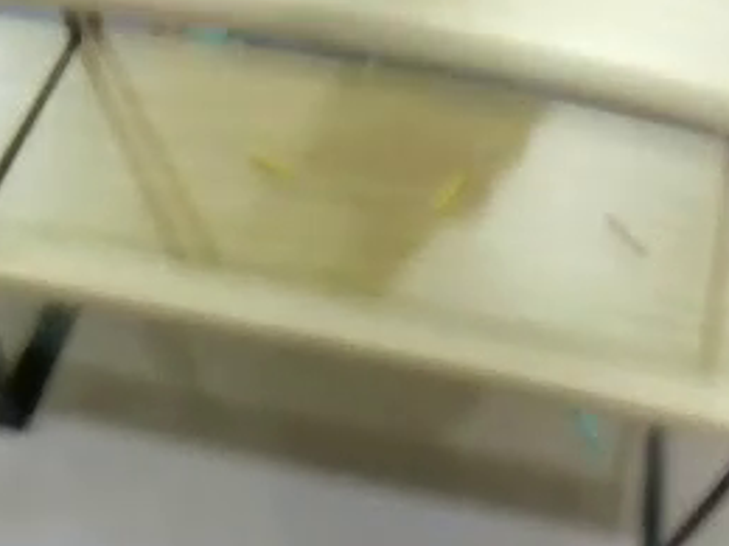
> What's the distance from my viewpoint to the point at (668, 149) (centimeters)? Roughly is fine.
Its depth is about 57 centimeters.
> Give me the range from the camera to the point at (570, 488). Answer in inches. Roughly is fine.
About 24 inches.
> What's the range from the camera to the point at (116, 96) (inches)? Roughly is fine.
Roughly 22 inches.
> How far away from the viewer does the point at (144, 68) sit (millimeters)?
564 millimeters.
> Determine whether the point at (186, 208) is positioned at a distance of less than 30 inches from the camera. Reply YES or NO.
YES
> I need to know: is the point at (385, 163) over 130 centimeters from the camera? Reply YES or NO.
NO
